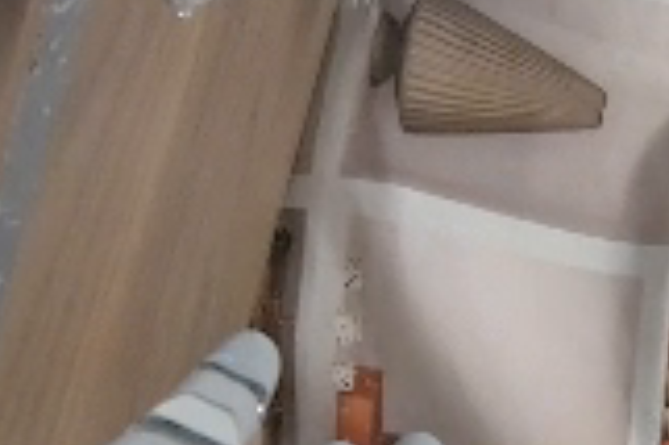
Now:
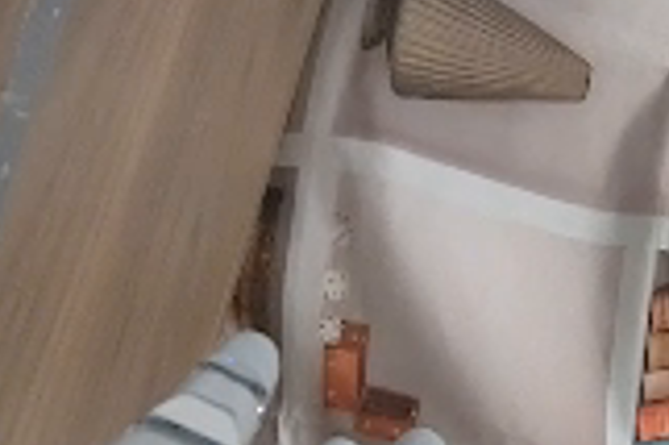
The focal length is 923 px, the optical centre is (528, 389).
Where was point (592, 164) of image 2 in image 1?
[608, 194]
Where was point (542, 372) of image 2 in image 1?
[561, 412]
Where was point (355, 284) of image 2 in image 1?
[367, 328]
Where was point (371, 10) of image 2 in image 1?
[378, 45]
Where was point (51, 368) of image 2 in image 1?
out of view
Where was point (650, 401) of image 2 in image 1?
out of view
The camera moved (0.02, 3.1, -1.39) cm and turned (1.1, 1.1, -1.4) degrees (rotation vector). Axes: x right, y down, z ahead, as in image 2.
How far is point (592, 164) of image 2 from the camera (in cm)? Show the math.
In image 1: (608, 194)
Lens distortion: small, but non-square pixels can throw off triangulation
Depth by eye ≈ 55.3 cm
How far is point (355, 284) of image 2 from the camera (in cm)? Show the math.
In image 1: (367, 328)
Lens distortion: small, but non-square pixels can throw off triangulation
Depth by eye ≈ 51.5 cm
